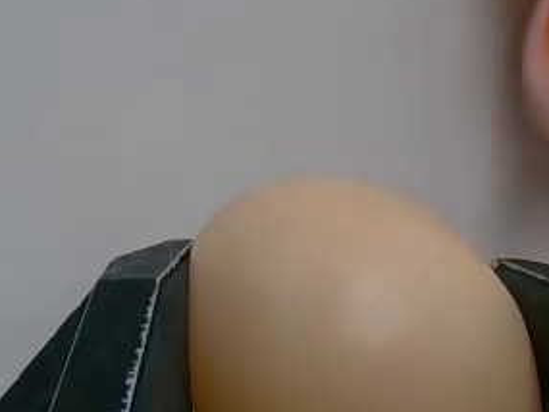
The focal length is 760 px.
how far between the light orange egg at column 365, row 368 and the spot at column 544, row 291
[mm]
approx. 23 millimeters
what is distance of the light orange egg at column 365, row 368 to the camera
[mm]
approx. 76 millimeters
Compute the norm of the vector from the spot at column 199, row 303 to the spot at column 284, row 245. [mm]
approx. 12 millimeters
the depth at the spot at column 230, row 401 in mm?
approx. 82 millimeters
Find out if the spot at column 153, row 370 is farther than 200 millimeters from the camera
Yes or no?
no
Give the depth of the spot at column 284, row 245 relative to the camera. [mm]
approx. 86 millimeters
